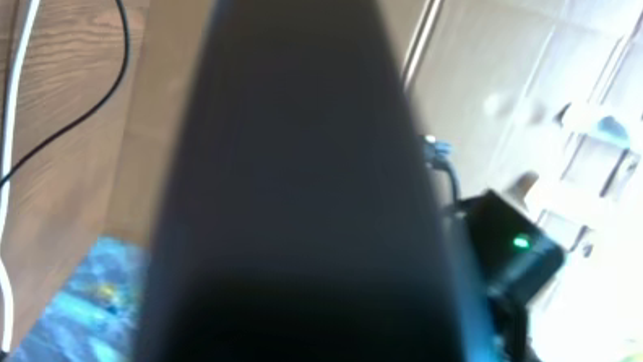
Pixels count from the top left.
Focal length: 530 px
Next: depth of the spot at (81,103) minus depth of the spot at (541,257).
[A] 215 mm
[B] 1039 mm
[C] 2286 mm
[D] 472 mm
A
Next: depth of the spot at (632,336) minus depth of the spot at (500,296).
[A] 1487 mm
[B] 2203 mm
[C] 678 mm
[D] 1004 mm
C
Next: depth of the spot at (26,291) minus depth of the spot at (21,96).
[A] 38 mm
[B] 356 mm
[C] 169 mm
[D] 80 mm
C
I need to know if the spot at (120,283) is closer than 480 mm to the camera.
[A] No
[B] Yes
A
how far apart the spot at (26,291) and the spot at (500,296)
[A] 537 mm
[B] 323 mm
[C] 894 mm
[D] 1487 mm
A
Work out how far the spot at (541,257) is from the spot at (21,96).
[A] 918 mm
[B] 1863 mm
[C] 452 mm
C
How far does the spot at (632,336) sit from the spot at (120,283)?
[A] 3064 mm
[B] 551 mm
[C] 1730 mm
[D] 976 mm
D
